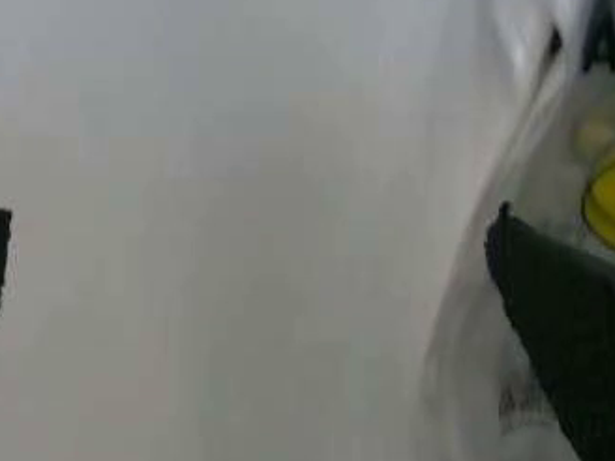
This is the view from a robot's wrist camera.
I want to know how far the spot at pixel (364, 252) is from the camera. 0.483 metres
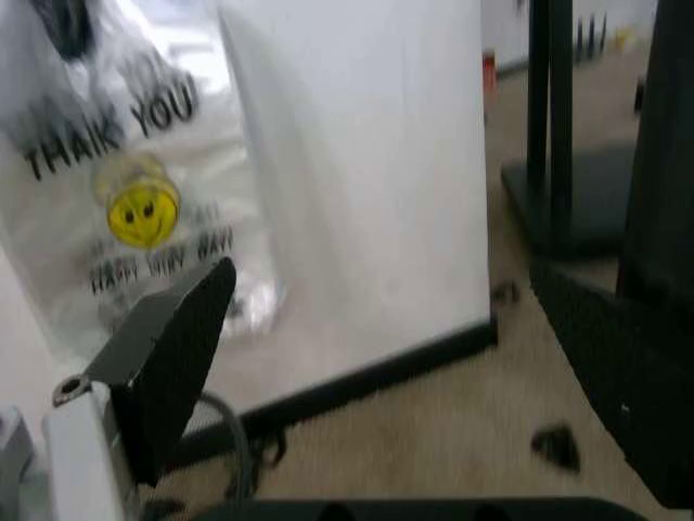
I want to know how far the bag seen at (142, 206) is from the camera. 0.449 metres
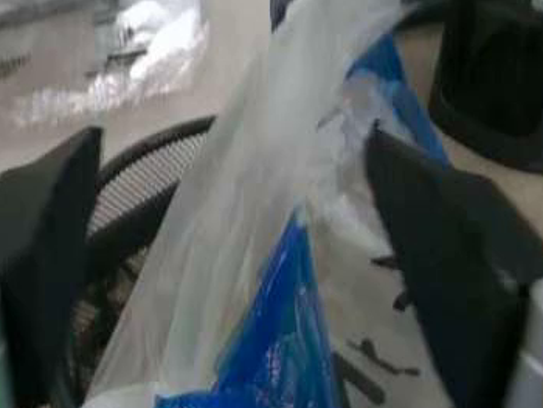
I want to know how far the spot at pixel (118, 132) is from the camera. 0.555 metres
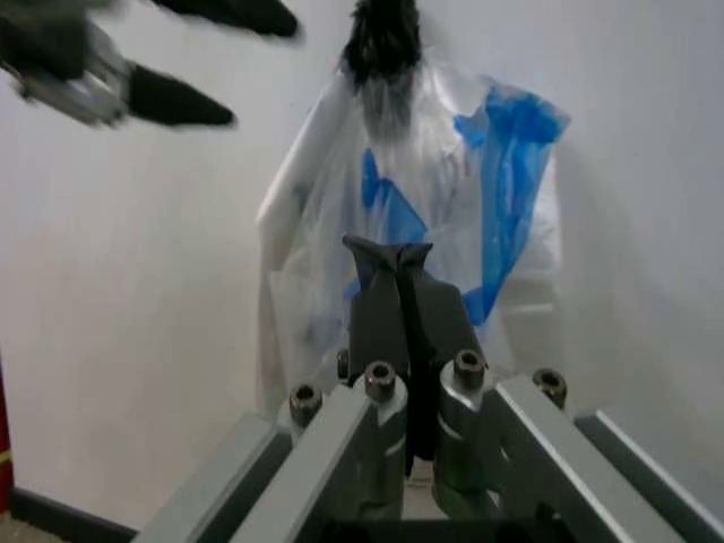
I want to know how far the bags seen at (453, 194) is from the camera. 0.341 metres
